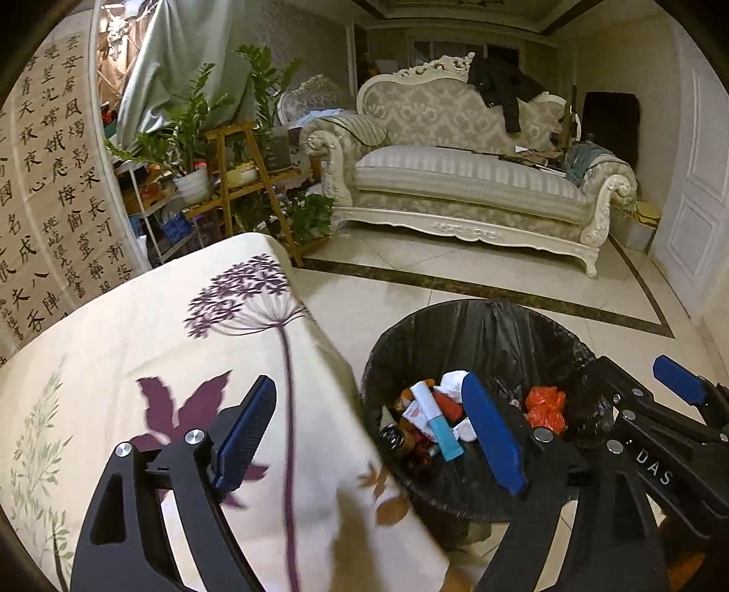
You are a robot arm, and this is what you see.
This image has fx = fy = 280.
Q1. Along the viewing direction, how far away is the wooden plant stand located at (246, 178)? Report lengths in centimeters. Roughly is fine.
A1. 101 cm

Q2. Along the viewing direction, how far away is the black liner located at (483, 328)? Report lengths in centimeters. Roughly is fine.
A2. 34 cm

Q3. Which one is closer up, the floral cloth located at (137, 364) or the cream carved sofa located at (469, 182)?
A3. the floral cloth

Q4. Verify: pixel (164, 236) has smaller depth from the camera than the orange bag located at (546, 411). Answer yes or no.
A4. no

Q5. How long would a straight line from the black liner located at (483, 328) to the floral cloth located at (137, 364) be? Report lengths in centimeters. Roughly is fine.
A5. 39 cm

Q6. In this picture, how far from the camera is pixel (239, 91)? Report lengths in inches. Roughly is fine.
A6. 42 in

